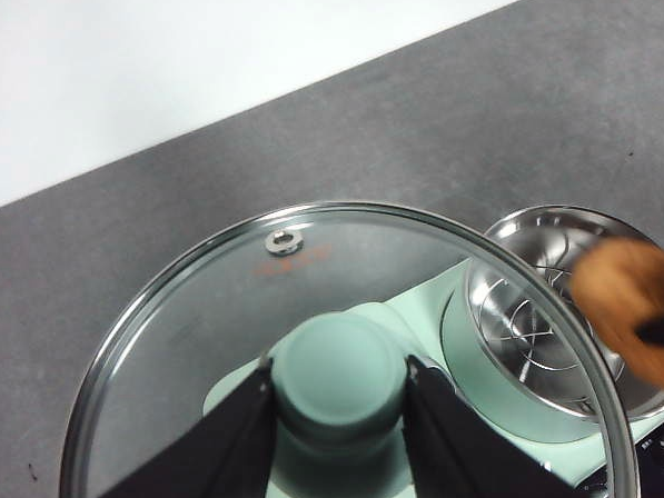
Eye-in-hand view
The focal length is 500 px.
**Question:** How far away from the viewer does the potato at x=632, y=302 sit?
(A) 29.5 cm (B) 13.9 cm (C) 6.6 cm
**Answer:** (A) 29.5 cm

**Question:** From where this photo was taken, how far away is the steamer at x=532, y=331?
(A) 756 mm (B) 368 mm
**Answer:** (B) 368 mm

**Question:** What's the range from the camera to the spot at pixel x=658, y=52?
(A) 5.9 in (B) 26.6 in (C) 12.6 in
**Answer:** (B) 26.6 in

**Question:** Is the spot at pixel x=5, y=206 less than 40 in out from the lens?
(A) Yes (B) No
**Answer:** (A) Yes

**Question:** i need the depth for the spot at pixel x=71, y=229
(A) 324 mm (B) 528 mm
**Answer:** (B) 528 mm

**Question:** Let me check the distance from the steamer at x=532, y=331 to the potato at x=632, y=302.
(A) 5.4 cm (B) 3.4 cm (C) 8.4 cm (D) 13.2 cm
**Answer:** (C) 8.4 cm

